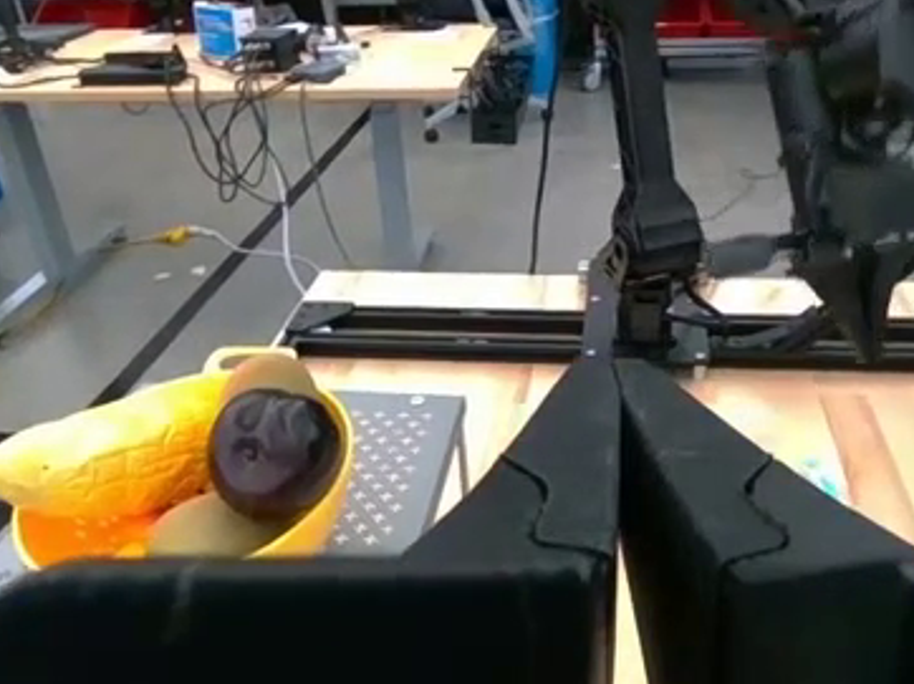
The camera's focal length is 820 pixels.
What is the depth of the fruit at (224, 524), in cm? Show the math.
True size ≈ 5.8 cm
Edge pixels: (155, 524), (286, 524)
Size in the image = 286 − 155 = 131 px
Distance from the camera = focal length × true size / size in the image = 820 × 5.8 / 131 = 36.3 cm
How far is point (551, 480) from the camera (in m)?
0.071
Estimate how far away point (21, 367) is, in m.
2.347
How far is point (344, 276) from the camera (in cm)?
101.4
